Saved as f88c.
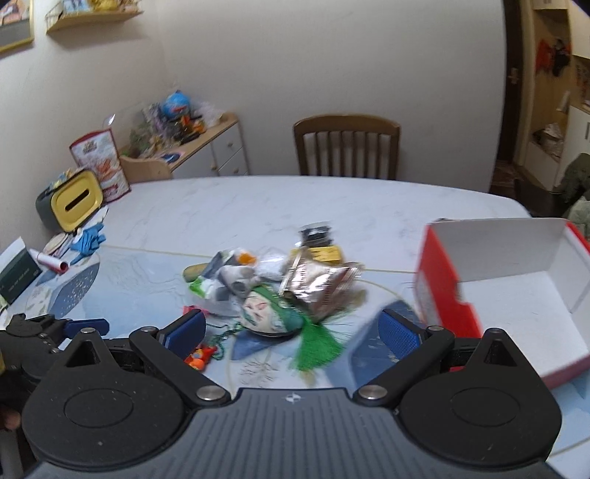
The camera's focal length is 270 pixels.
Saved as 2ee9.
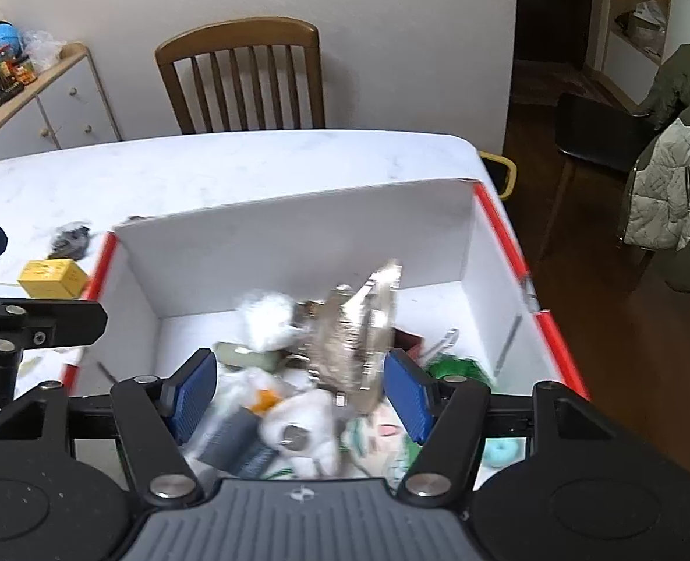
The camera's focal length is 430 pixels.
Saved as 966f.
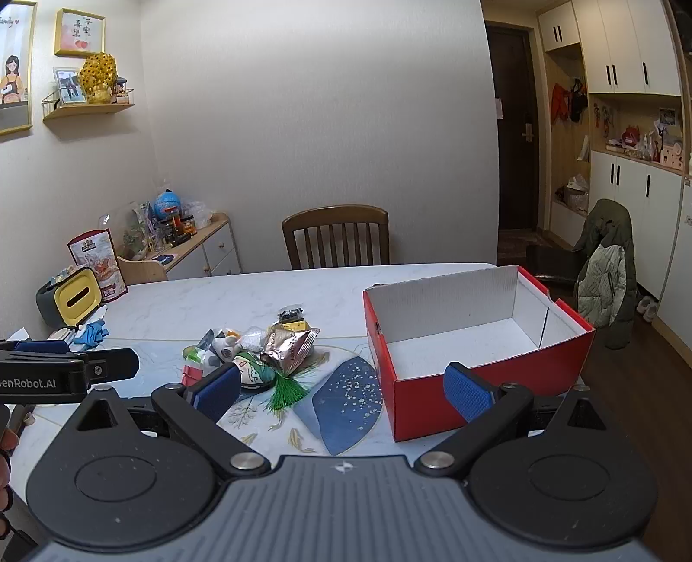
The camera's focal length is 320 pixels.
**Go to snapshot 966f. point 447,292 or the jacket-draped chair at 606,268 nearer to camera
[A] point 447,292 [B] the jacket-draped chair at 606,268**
A

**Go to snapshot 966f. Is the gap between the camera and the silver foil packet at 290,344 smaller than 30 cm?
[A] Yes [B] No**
B

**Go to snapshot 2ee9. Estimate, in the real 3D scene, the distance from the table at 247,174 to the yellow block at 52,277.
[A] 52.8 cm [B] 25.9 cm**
B

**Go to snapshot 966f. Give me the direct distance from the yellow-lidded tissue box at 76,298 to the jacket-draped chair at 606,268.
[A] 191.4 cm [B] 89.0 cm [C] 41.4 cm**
A

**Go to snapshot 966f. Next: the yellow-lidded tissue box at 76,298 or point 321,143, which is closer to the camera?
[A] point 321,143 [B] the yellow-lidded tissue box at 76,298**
B

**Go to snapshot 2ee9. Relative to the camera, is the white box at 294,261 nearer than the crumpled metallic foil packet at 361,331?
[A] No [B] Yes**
A

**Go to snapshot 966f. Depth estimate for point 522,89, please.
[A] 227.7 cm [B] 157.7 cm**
A

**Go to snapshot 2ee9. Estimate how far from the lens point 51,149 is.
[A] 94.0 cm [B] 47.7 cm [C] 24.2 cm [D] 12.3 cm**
A

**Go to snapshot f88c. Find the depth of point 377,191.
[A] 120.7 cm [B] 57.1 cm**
B

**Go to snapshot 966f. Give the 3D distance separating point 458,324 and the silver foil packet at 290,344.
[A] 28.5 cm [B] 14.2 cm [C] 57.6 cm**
A

